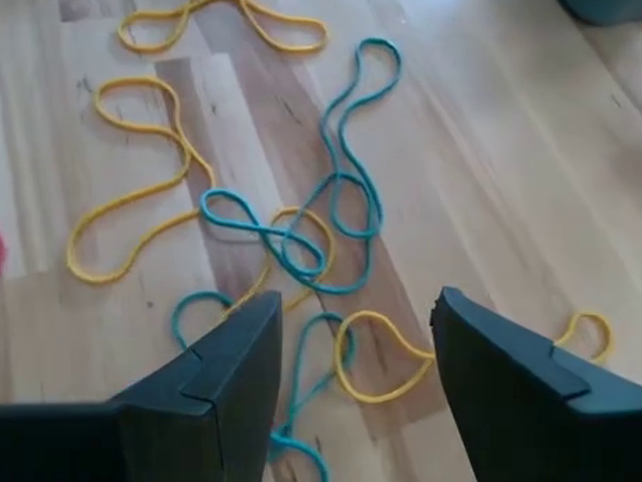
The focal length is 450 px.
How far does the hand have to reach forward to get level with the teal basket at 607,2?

around 26.9 centimeters

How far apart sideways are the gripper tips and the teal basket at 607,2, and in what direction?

right: 19.8 centimeters

